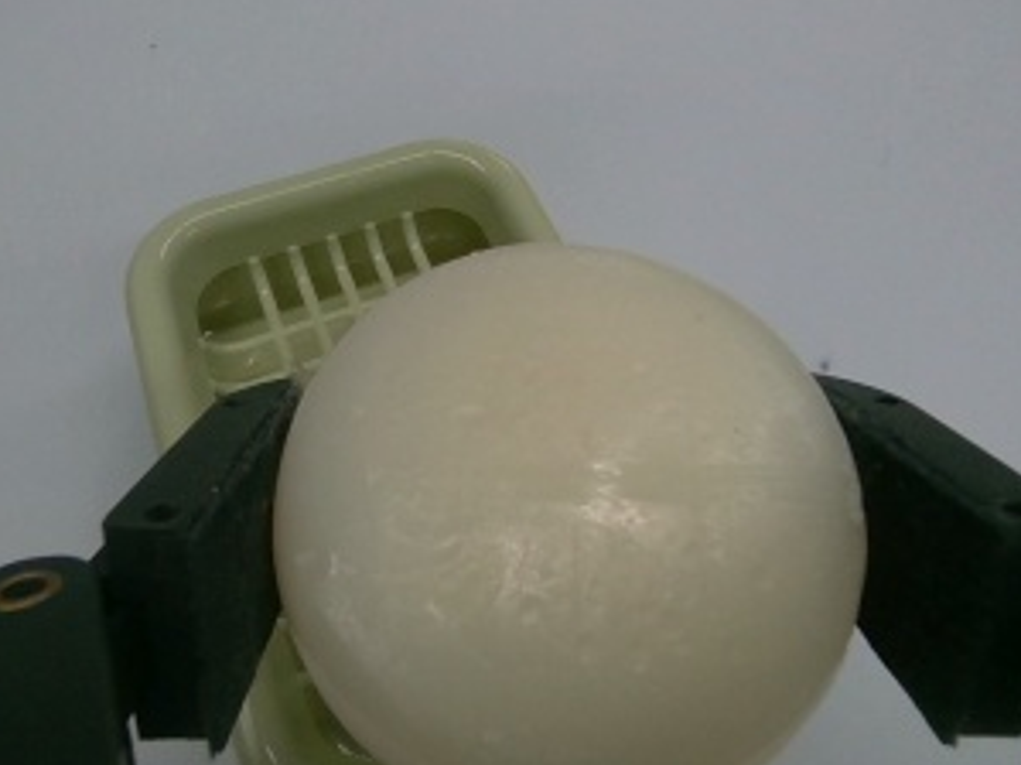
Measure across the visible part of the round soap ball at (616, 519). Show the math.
Real span ≈ 6.1 cm
Edges: (278, 519), (862, 519)
Span in pixels = 862 − 278 = 584 px
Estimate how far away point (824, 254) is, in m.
0.193
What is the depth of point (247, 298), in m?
0.162
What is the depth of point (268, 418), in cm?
8.6
